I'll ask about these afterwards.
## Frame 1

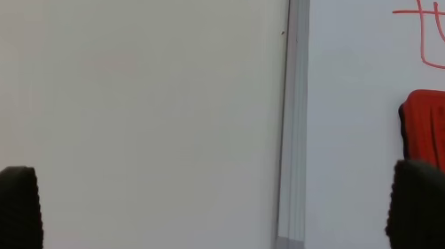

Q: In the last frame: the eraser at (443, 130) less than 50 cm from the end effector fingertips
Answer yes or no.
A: yes
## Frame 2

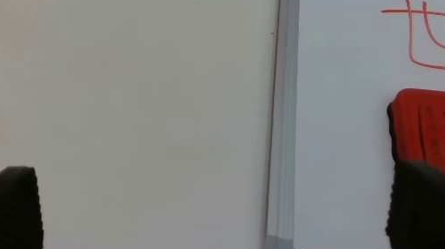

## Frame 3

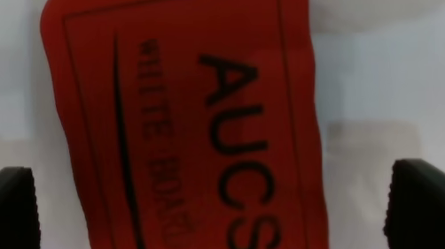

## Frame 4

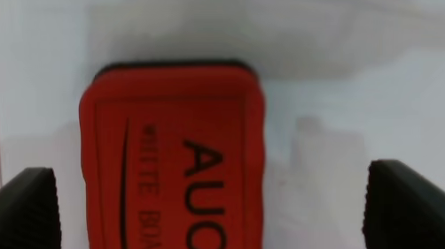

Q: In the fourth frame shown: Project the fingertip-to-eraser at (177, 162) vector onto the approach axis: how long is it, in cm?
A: It's 2.9 cm.
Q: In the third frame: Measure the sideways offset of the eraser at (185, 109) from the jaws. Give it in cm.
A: Best guess: 0.6 cm to the left.
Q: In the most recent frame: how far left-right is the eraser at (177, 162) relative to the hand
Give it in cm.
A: About 0.9 cm to the left.
